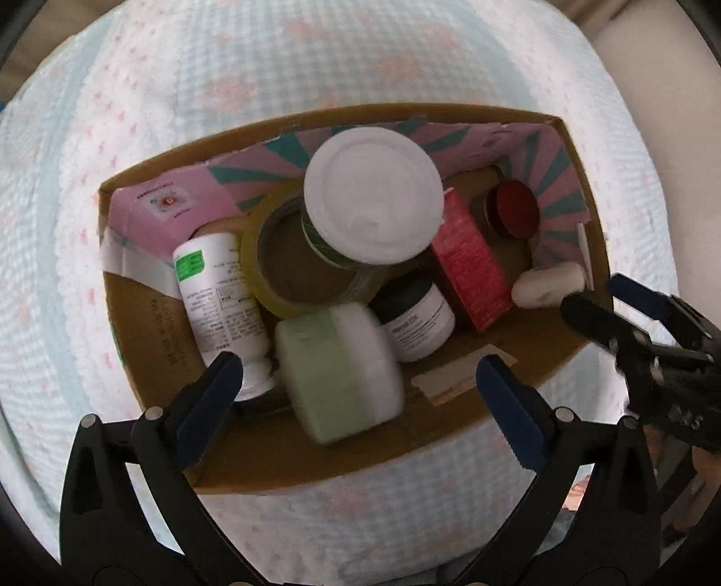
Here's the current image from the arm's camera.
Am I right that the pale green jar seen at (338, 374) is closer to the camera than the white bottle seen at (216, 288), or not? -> yes
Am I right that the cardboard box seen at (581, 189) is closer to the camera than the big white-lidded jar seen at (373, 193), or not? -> no
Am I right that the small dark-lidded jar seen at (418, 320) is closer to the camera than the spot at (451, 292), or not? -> yes
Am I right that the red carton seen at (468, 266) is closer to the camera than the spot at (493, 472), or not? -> yes
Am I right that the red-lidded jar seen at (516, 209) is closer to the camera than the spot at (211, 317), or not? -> no
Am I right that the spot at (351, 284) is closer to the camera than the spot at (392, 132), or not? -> no
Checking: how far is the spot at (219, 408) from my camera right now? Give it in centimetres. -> 8.4 cm
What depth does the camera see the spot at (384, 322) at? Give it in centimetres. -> 17.7 cm
